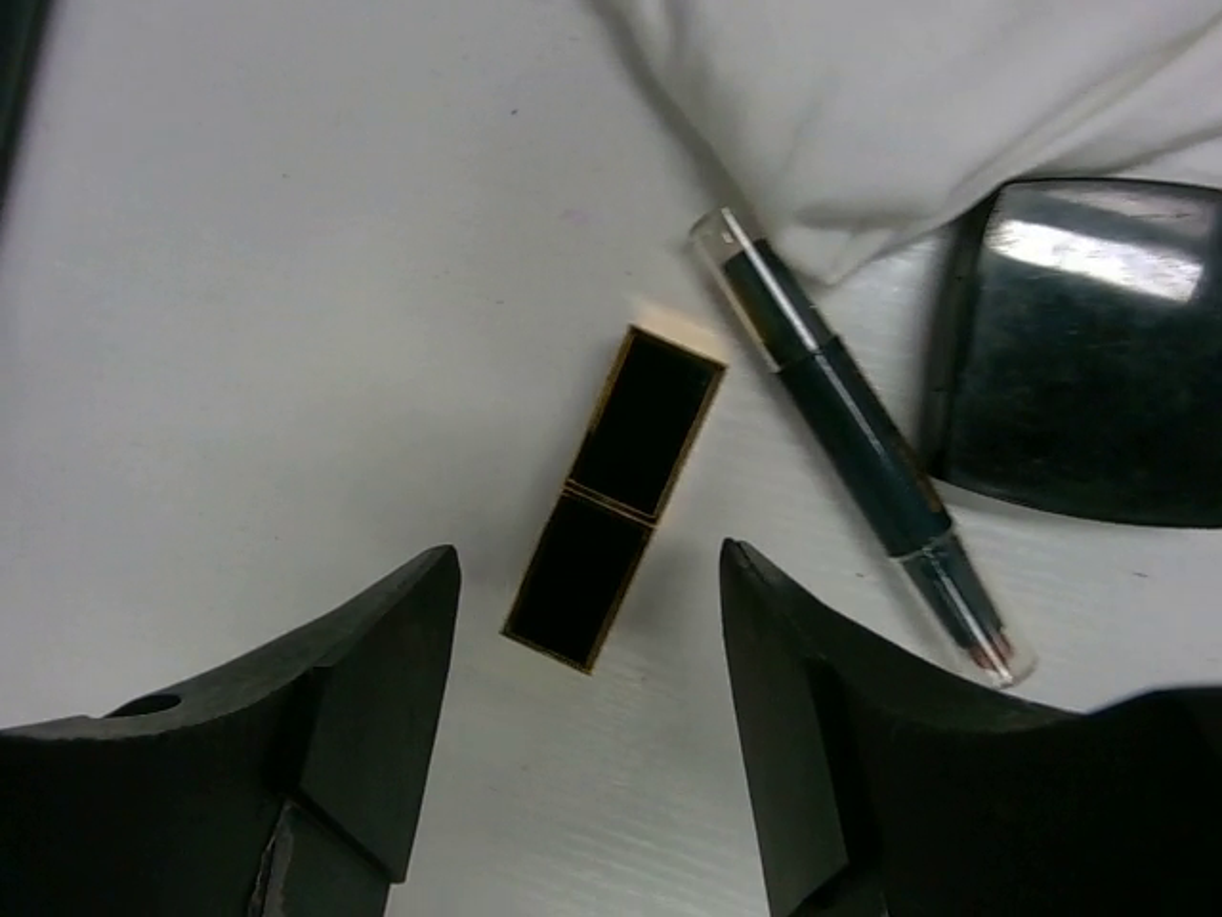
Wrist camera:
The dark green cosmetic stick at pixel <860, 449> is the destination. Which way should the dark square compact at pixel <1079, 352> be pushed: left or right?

left

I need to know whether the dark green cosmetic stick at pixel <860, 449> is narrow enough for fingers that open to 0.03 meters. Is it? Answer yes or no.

yes

